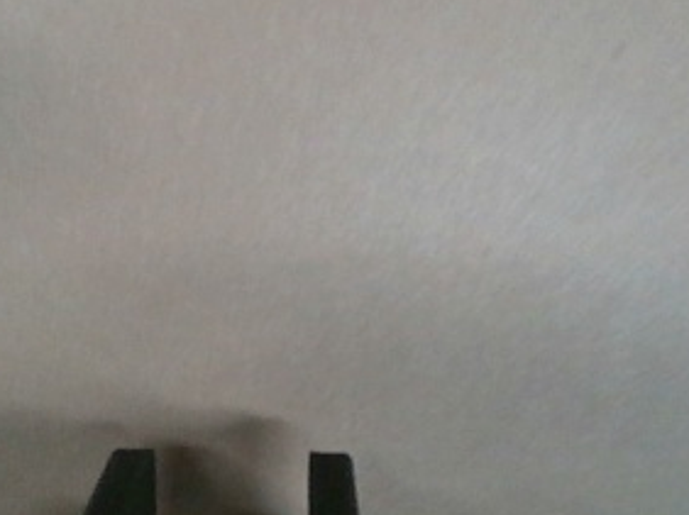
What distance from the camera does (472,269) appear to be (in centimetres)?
17.5

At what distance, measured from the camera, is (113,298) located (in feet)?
0.534

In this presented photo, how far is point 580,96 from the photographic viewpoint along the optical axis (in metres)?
0.176

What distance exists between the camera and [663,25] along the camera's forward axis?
0.583ft

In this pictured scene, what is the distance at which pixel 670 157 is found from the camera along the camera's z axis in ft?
0.593

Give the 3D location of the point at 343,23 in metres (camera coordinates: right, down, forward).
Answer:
(0.000, -0.042, 0.165)

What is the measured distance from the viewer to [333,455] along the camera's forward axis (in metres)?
0.161

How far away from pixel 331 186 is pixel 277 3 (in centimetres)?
3.4

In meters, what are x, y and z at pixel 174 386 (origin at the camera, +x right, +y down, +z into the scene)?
(-0.030, 0.023, 0.167)

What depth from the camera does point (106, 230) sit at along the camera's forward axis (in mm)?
161

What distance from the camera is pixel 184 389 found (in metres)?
0.167

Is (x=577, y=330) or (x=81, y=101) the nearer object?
(x=81, y=101)

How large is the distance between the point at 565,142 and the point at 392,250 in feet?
0.125

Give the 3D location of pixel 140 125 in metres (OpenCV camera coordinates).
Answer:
(-0.035, -0.023, 0.160)

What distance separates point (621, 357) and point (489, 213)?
0.125ft

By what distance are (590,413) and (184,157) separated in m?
0.090

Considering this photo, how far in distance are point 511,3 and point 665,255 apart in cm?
5.6

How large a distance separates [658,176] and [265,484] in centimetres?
9.2

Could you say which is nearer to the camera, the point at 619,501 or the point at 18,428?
the point at 18,428

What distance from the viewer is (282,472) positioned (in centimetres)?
17.2

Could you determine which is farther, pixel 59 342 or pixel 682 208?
pixel 682 208
